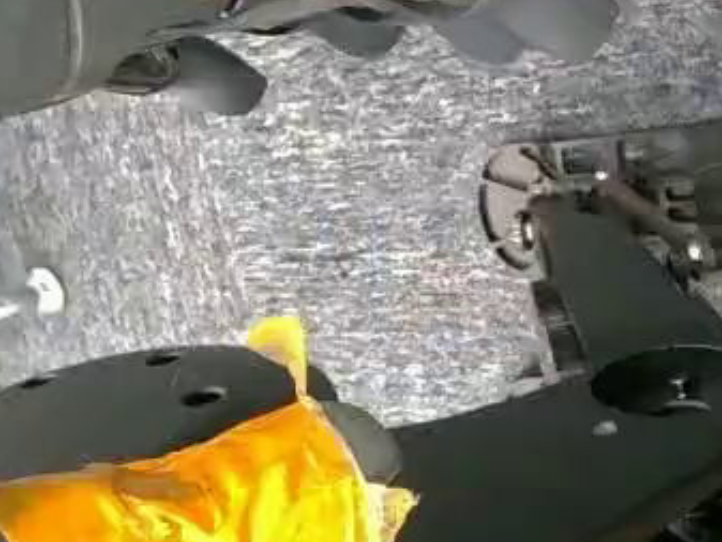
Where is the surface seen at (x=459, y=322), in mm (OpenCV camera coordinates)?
(73, 38, 687)

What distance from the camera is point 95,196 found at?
83.3 centimetres

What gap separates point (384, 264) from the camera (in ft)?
2.309

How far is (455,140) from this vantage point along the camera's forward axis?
0.643 m

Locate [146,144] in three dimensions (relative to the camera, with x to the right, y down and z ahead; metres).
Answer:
(-0.180, -0.106, 0.785)

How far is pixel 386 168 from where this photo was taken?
2.222 feet

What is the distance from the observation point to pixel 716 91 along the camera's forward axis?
54.9 cm

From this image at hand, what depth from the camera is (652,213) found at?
55.0 centimetres

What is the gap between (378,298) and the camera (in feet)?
2.351

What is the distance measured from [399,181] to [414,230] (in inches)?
1.47

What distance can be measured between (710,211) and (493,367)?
0.652 ft

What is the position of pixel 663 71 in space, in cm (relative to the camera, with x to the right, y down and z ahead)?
(18.2, -12.0, 56.1)

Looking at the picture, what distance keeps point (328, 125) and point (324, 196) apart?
0.055m

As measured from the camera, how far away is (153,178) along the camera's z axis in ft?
2.601

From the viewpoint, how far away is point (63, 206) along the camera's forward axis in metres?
0.856

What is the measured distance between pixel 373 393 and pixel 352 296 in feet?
0.268
